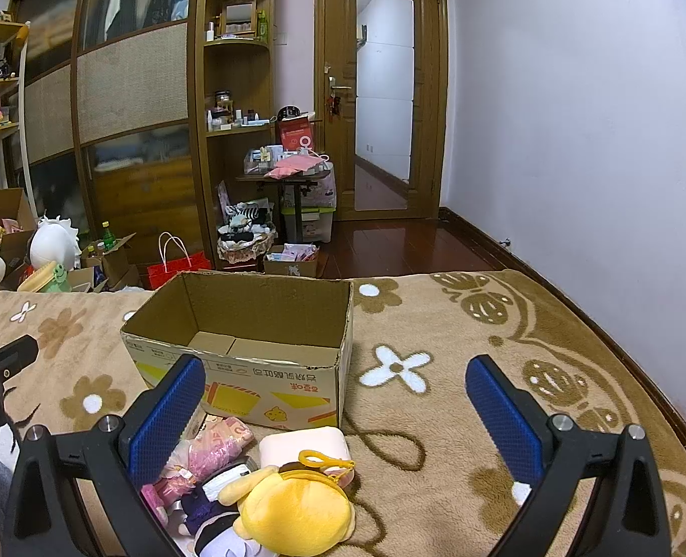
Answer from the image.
[request] Between the spot at pixel (482,444) and the spot at pixel (515,129), which is at greater depth? Return JSON.
[reply] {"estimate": "spot at pixel (515,129)"}
[request] Depth estimate for the spot at pixel (220,102), please. Report lengths in centimeters. Return JSON.
[reply] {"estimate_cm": 126}
[request] what is distance of the spot at pixel (365,128) to the camera
Report lengths in centimeters. Return JSON.
[reply] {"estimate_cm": 190}
[request] in the picture how much farther away the spot at pixel (397,205) is than the spot at pixel (140,234)
Report lengths in centimeters. Return JSON.
[reply] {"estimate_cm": 83}
[request] Distance of the spot at pixel (555,95) from the lens? Report lengths in centimeters. Return JSON.
[reply] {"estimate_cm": 98}
[request] Please estimate how far the spot at pixel (365,128) lies from the spot at pixel (140,234). Report lengths in centimeters. Return JSON.
[reply] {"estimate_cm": 155}
[request] how far between the spot at pixel (555,95) and the spot at pixel (515,129)
Report lengths in centimeters. Return JSON.
[reply] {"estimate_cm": 35}
